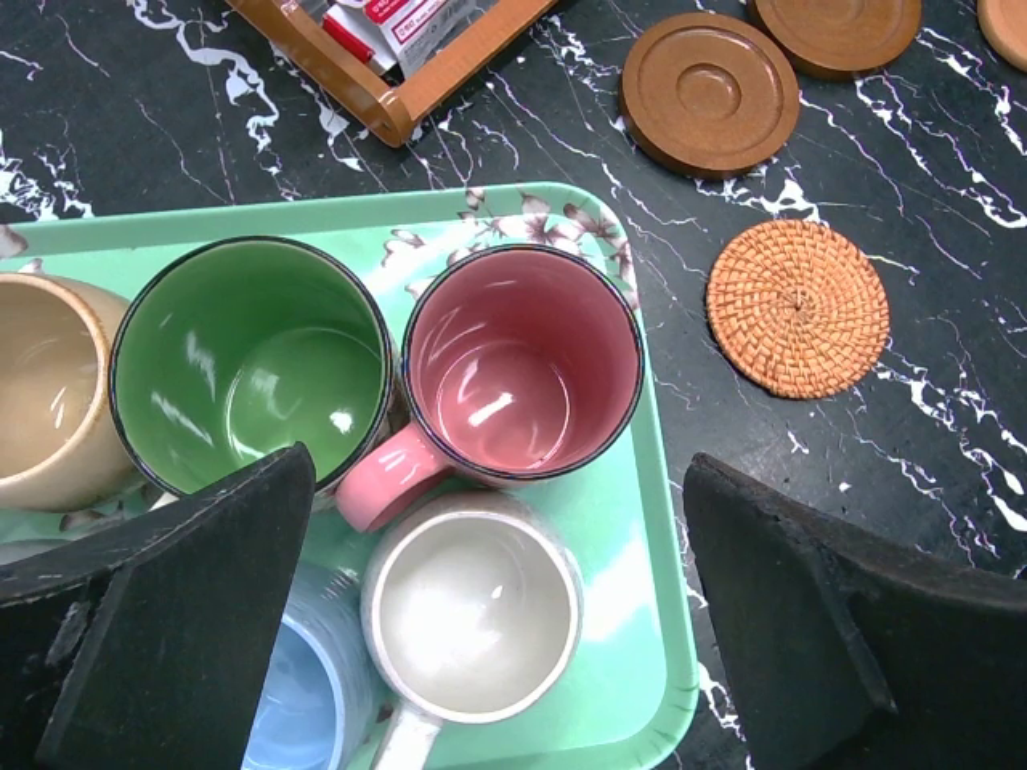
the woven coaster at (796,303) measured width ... 4 inches
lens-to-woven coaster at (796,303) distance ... 14 inches
